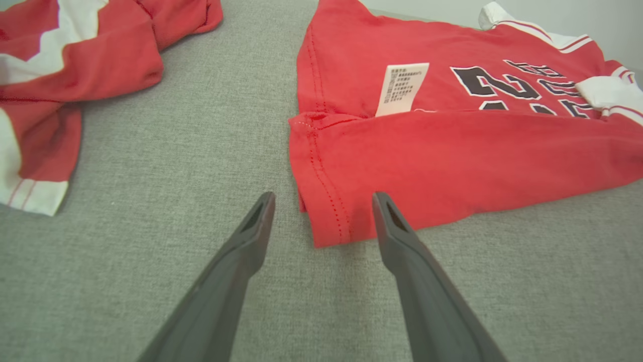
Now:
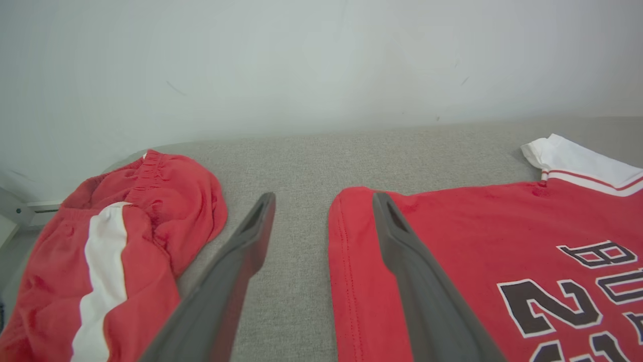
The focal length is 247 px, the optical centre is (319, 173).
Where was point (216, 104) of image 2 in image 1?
out of view
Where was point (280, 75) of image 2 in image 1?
out of view
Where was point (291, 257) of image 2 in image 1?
[288, 58]
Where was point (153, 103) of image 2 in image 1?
out of view
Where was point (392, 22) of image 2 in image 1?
out of view
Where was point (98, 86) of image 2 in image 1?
out of view
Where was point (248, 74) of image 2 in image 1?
out of view
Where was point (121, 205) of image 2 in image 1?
out of view
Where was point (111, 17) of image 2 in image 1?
out of view
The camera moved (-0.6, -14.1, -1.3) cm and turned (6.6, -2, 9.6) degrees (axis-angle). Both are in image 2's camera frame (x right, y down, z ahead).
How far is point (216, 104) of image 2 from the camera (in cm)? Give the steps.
In image 1: out of view, so can't triangulate
Depth ~ 47.9 cm
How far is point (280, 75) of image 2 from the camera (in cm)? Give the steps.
In image 1: out of view, so can't triangulate
Depth ~ 44.9 cm
